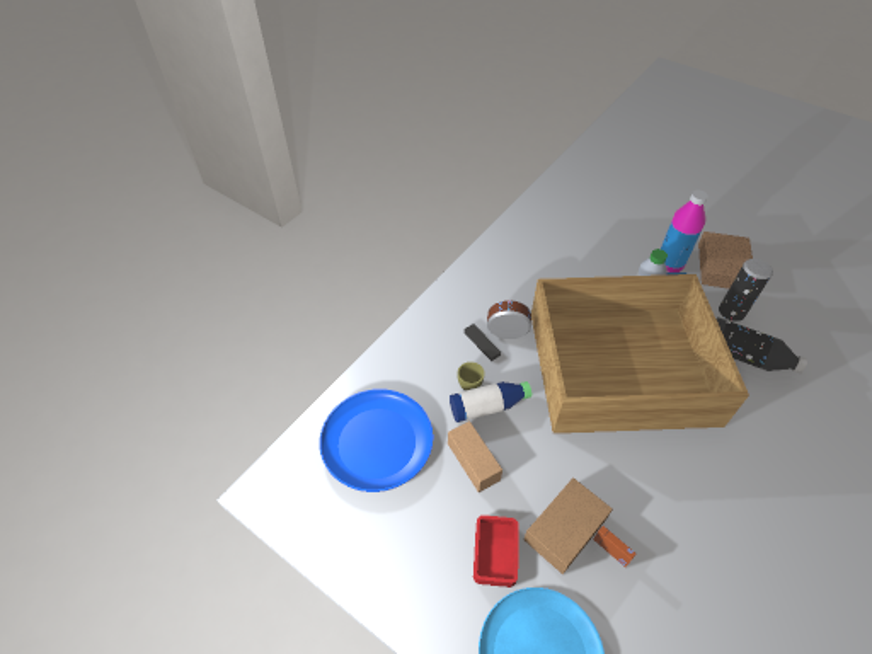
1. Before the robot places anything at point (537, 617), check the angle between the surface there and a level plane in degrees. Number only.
0
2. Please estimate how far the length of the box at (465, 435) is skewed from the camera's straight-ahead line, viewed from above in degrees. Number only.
29
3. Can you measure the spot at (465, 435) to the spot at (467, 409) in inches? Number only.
2
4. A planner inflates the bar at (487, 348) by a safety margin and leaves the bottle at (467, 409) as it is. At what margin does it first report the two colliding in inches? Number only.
3
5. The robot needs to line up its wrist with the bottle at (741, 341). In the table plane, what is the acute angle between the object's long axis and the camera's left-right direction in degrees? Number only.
28
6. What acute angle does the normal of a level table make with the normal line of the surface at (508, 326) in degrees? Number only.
90
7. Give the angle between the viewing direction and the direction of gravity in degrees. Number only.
39
